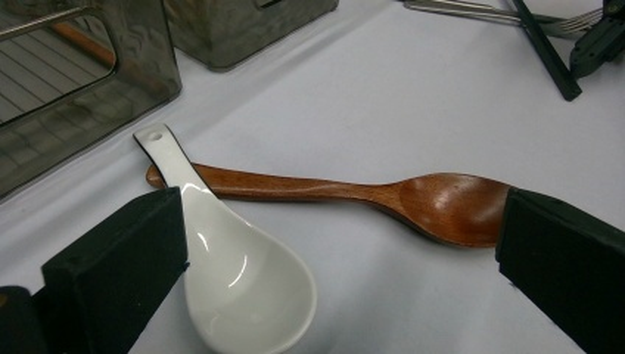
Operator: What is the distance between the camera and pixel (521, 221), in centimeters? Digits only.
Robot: 8
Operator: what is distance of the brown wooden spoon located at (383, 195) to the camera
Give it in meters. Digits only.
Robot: 0.15
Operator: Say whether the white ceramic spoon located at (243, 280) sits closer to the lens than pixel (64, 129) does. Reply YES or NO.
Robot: YES.
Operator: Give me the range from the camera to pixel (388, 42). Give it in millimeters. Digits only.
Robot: 265
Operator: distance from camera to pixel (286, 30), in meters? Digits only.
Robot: 0.24
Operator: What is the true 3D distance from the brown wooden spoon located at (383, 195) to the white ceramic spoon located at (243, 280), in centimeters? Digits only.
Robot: 7
